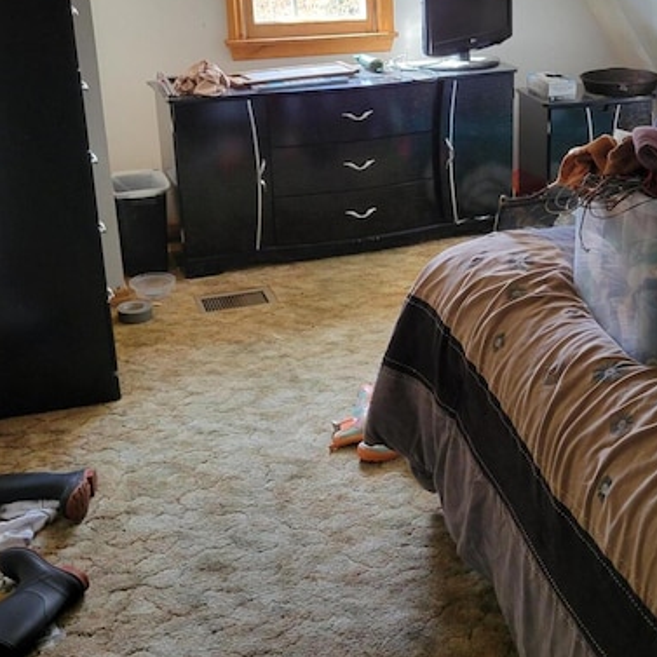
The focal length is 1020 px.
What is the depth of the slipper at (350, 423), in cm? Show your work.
Opposite edges: (364, 385), (351, 448)
Real size across the view ≈ 19.2 cm
Size in the image = √((364 − 351)² + (448 − 385)²) = 64 px
Depth = focal length × real size ÷ size in the image = 1020 × 19.2 ÷ 64 = 306.0 cm
